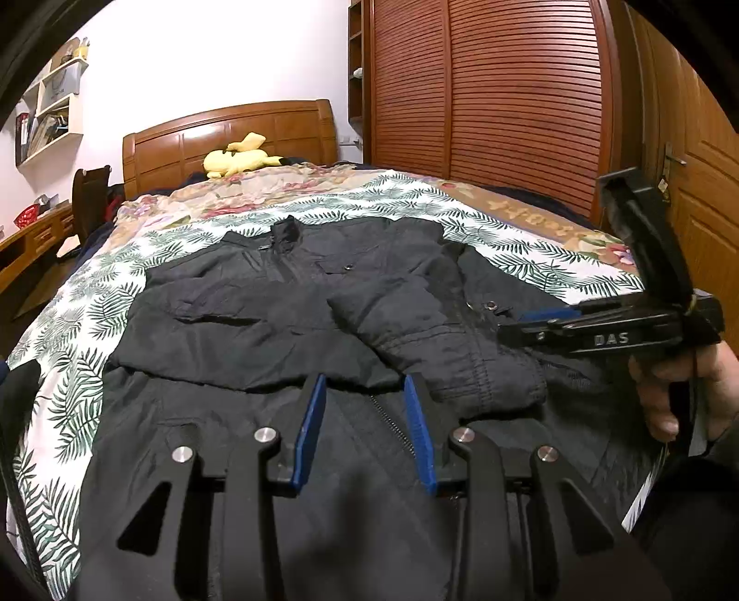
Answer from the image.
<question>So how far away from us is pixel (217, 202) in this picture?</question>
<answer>Approx. 104.2 centimetres</answer>
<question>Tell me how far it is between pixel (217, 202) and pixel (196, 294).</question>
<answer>Approx. 92.7 centimetres</answer>
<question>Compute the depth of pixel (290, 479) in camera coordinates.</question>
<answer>Approx. 6.4 centimetres</answer>
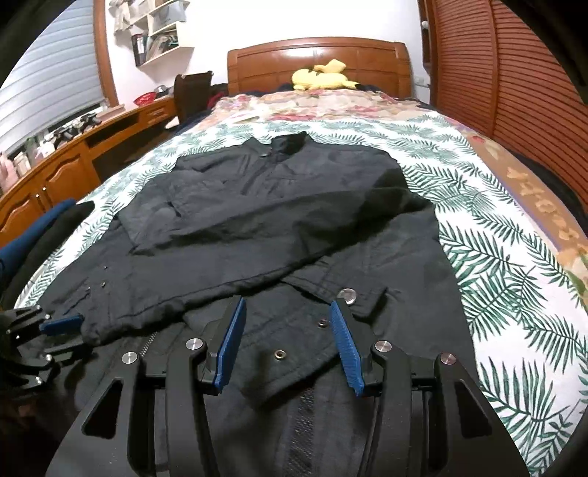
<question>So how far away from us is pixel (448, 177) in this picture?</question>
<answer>Approx. 33.9 centimetres</answer>
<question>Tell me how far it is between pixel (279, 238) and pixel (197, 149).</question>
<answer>Approx. 57.0 centimetres</answer>
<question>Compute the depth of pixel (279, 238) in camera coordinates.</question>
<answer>Approx. 20.8 centimetres</answer>
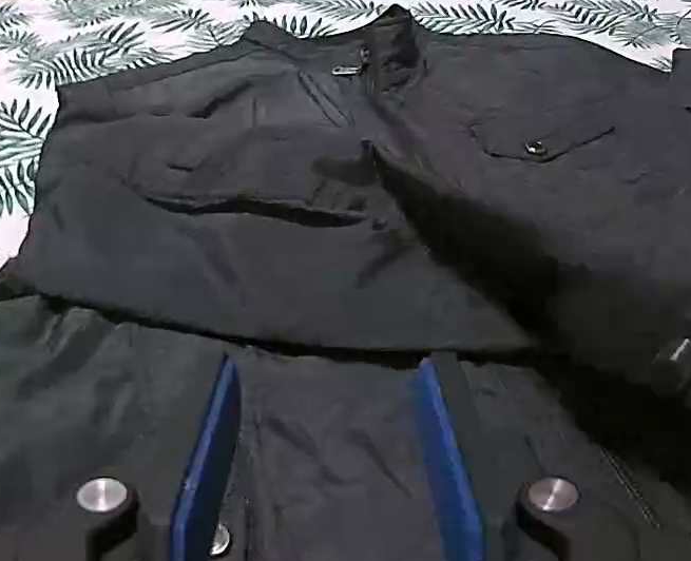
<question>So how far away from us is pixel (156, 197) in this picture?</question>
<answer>Approx. 38.0 centimetres</answer>
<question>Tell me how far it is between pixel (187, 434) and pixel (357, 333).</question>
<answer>Approx. 20.4 centimetres</answer>
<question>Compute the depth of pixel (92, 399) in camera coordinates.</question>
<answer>Approx. 26.2 centimetres</answer>
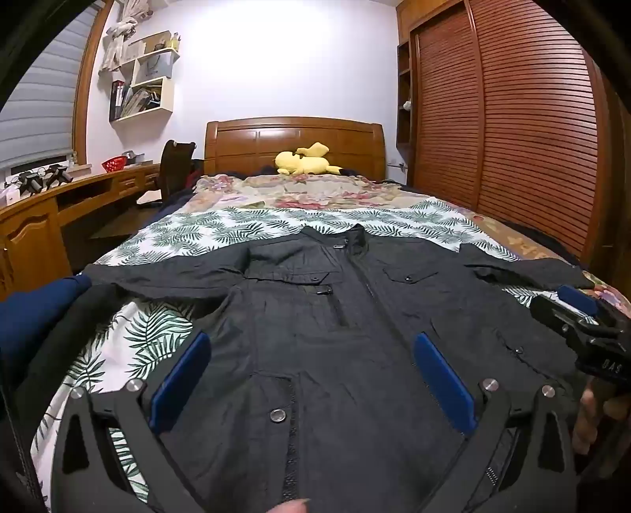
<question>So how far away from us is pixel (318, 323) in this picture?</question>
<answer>Approx. 31.1 centimetres</answer>
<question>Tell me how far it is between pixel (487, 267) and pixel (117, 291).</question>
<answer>Approx. 69.3 centimetres</answer>
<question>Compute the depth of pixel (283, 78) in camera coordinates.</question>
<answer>Approx. 156.8 centimetres</answer>
